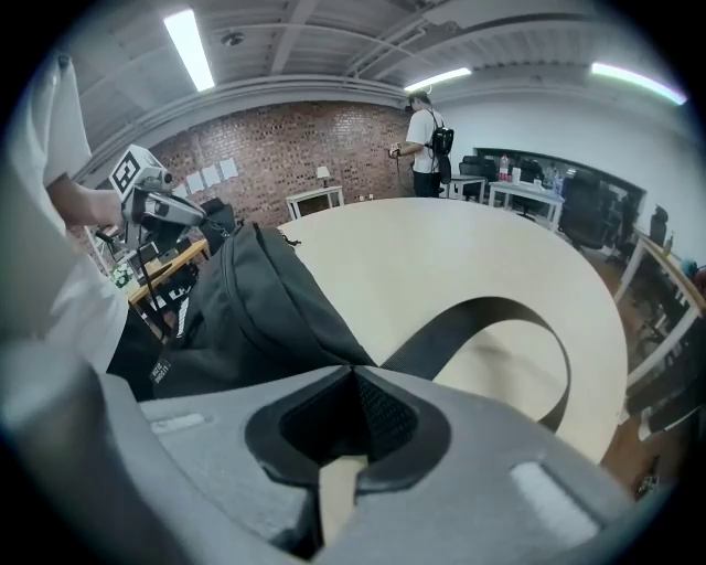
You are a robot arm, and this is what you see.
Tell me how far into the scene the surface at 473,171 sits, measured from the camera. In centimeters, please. 261.1 cm
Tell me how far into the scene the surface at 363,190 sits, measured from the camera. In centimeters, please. 319.9 cm
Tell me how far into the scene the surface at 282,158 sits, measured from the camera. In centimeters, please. 218.2 cm
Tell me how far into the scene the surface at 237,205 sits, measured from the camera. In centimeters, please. 215.5 cm
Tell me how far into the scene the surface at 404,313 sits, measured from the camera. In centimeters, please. 17.0 cm
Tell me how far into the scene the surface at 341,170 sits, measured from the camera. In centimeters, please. 277.1 cm
